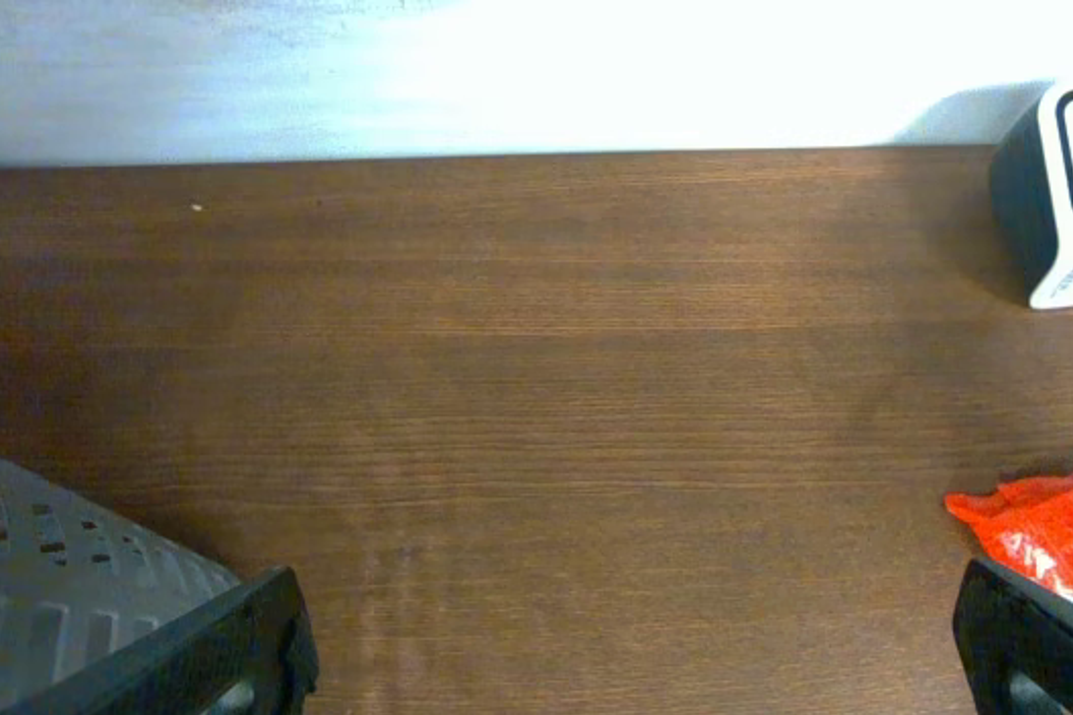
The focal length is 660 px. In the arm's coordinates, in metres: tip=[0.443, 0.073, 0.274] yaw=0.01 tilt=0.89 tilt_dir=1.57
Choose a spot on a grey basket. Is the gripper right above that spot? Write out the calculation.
Grey basket: at (90, 579)
Spot straight below the gripper: (627, 653)
Gap right in the image ≈ -0.180 m
Gap up in the image ≈ 0.017 m
Image right, in the arm's axes = (cos(yaw), sin(yaw)) = (cos(0.01), sin(0.01)) = (1.000, 0.010)
Image up, in the arm's axes = (-sin(yaw), cos(yaw)) = (-0.010, 1.000)
Move = gap right × image right + gap up × image up = -0.180 × (1.000, 0.010) + 0.017 × (-0.010, 1.000) = (-0.180, 0.015) m
New position = tip + move = (0.443, 0.073) + (-0.180, 0.015) = (0.263, 0.088) m
Distance to move = √((-0.180)² + 0.015²) = 0.181 m
Lined up (within 0.02 m)? 0.181 ≥ 0.02, so no
